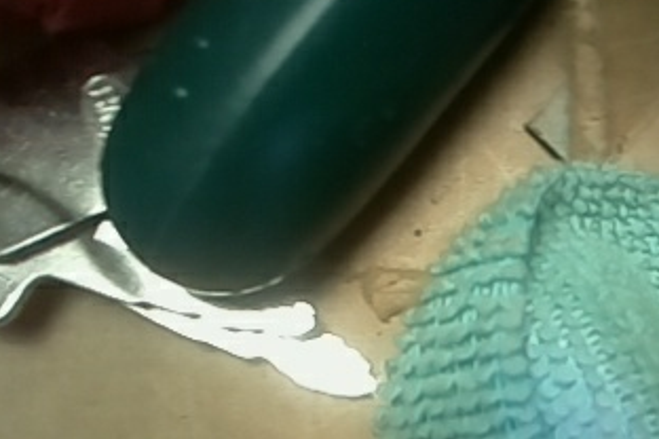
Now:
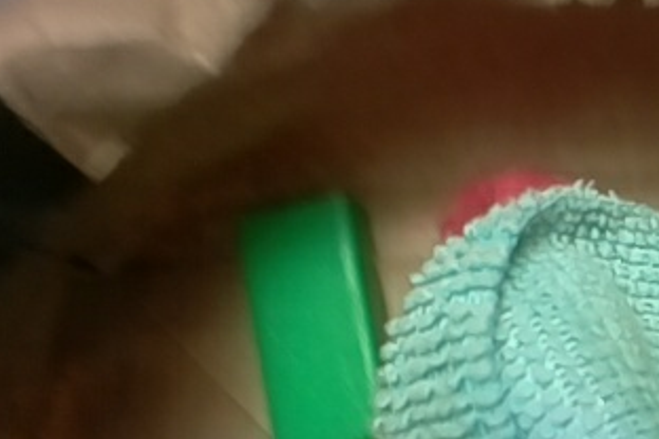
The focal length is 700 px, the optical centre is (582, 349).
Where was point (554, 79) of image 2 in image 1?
out of view
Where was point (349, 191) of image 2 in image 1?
out of view
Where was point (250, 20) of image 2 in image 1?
out of view
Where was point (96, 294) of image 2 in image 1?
out of view
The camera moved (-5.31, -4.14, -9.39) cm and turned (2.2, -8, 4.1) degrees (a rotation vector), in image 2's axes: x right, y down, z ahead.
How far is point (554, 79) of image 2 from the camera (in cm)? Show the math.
Match in image 1: out of view, so can't triangulate
Depth by eye ~ 17.0 cm
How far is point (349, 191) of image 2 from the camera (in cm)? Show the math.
Match in image 1: out of view, so can't triangulate
Depth by eye ~ 18.1 cm
